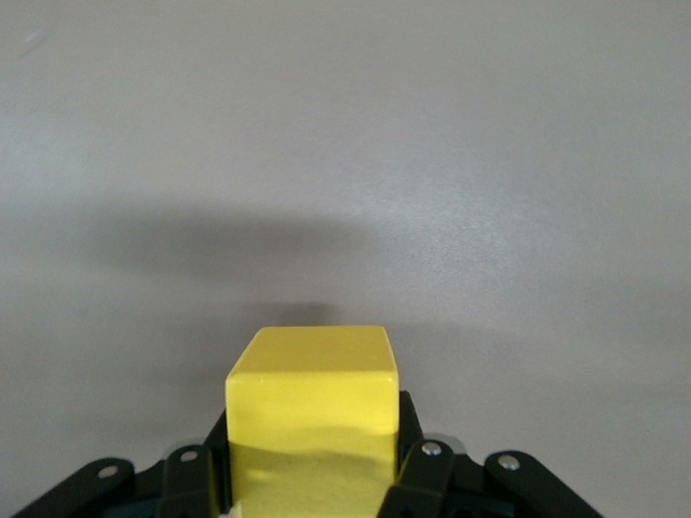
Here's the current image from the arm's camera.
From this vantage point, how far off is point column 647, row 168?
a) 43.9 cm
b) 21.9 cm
b)
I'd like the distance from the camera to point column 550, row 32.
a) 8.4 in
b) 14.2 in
a)
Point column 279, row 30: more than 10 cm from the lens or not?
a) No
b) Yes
b)
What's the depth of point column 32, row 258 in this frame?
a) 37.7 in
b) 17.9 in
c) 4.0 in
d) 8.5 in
d)
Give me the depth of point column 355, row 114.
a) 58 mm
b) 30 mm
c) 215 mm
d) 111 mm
c)
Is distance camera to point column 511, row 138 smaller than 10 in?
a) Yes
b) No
a)
